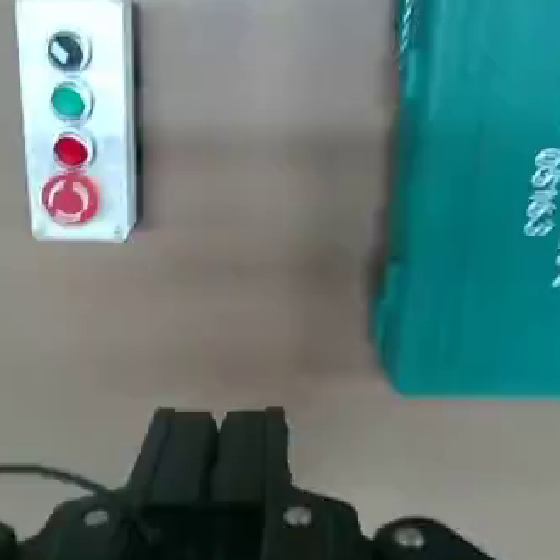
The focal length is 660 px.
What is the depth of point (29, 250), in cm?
55.6
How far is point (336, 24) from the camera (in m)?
0.496
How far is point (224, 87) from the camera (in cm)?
51.1
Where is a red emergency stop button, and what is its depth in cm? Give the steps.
Position in the image: (70, 194)
Edge pixels: (43, 198), (99, 198)
Apparent size = 99 − 43 = 56 px
Real size ≈ 3.9 cm
Depth = focal length × real size ÷ apparent size = 660 × 3.9 ÷ 56 = 46.0 cm
